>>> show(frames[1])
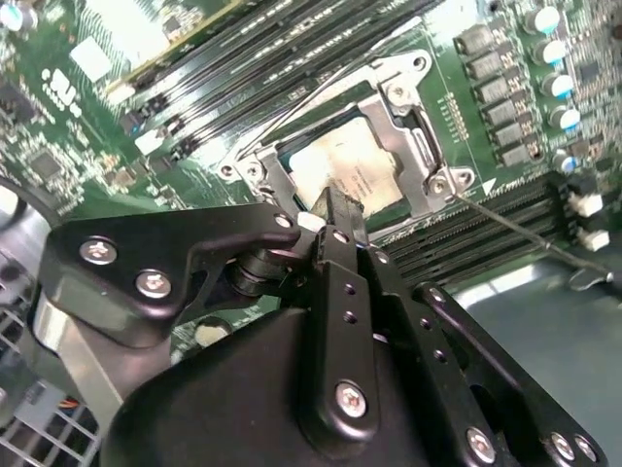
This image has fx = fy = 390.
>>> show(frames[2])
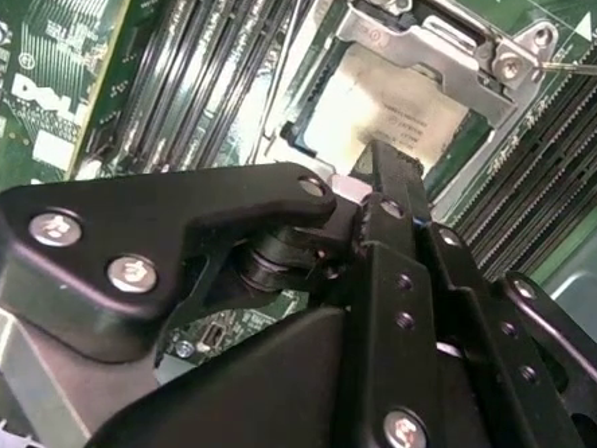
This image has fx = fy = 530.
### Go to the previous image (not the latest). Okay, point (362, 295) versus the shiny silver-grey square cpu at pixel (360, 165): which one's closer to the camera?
Point (362, 295).

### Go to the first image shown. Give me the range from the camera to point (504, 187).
181 mm.

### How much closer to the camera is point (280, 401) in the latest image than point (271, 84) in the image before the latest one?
88 mm.

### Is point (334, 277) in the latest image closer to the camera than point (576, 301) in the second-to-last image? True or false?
True.

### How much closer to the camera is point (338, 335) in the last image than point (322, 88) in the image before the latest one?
73 mm.

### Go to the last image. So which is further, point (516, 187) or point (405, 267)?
Point (516, 187).

